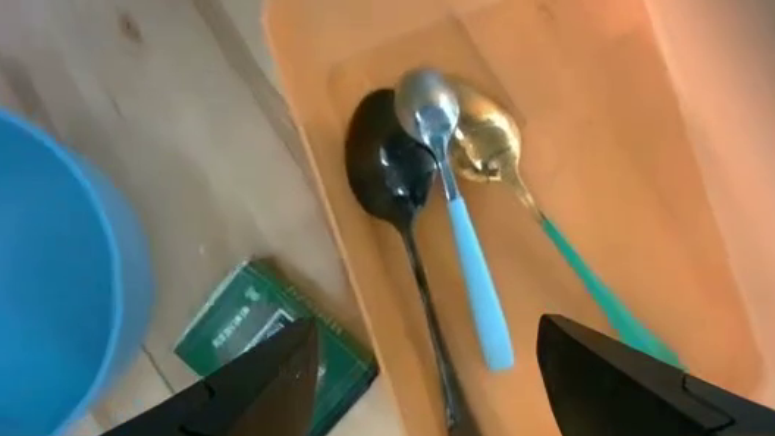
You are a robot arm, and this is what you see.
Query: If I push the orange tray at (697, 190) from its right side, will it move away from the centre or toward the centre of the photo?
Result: Toward the centre
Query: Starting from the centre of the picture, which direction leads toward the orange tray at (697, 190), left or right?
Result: Right
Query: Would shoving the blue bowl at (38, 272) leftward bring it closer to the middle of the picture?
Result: No
